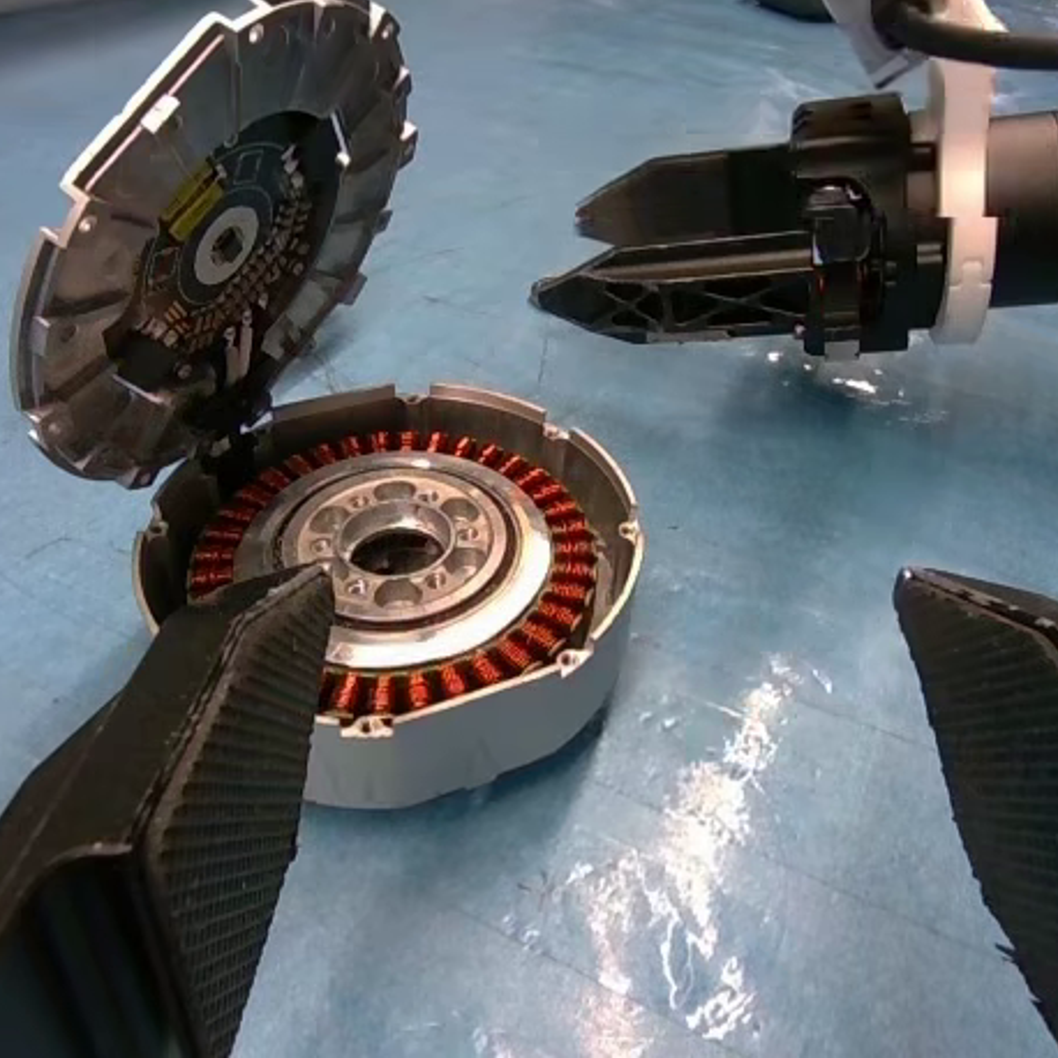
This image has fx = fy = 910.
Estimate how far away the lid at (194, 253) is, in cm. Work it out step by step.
Real size: about 8.6 cm
Endpoints: (40, 447), (386, 14)
Size in pixels = sqrt((386 - 40)^2 + (447 - 14)^2) = 554 px
Depth = focal length * real size / size in pixels = 910 * 8.6 / 554 = 14.1 cm
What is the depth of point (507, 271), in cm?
31.6
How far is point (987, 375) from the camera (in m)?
0.28
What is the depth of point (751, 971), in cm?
14.0
